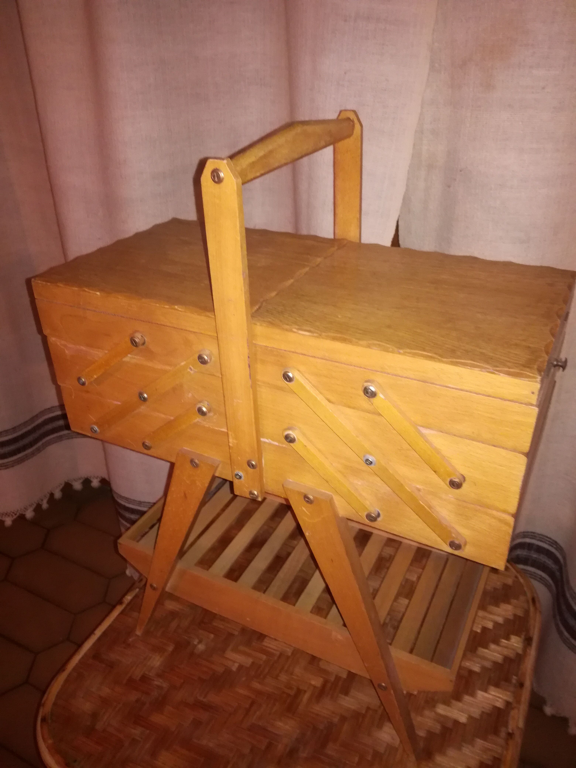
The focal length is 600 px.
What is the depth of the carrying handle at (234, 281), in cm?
54.6
